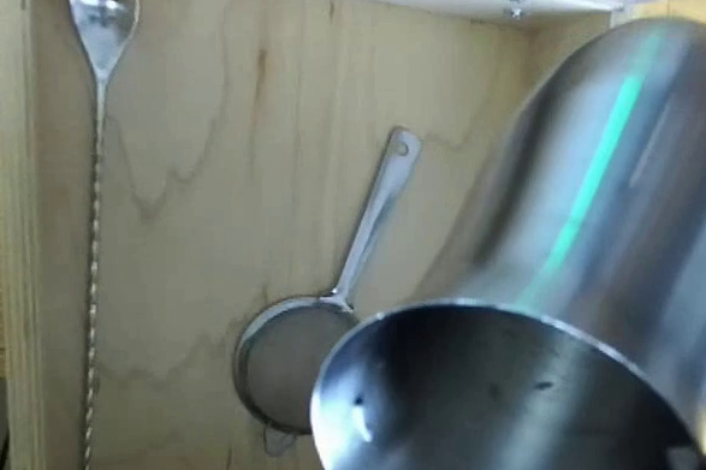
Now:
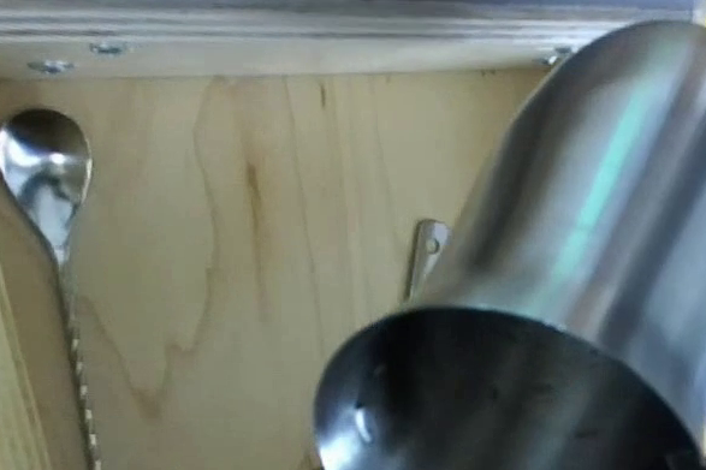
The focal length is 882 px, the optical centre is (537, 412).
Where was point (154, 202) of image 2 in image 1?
[181, 59]
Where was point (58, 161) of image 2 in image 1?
[111, 7]
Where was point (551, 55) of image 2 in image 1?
[516, 8]
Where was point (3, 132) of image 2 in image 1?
out of view
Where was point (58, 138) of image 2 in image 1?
out of view
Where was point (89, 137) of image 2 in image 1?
out of view
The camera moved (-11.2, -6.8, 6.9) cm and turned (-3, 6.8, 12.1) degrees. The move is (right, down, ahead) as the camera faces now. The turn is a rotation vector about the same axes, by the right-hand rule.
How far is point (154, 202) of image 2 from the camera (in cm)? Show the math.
Same point in image 1: (181, 59)
Lens distortion: small
Corrected for the turn = (181, 59) rotated by (3, -6.8, -12.1) degrees = (-35, 82)
Shift in x = -35 - 154 = -189 px
Pixels from centre = -35 - 537 = -572 px
Depth = (focal length × move right - pixels from centre × move ahead) / shift = (882 × (-11.2) - (-572) × 6.9) / (-189) = (-9878.4 - (-3946.8)) / (-189) = -5931.6 / (-189) = 31.4 cm
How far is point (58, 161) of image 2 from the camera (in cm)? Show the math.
Same point in image 1: (111, 7)
Lens distortion: small
Corrected for the turn = (111, 7) rotated by (3, -6.8, -12.1) degrees = (-130, 38)
Shift in x = -130 - 58 = -188 px
Pixels from centre = -130 - 537 = -667 px
Depth = (focal length × move right - pixels from centre × move ahead) / shift = (882 × (-11.2) - (-667) × 6.9) / (-188) = (-9878.4 - (-4602.3)) / (-188) = -5276.1 / (-188) = 28.1 cm
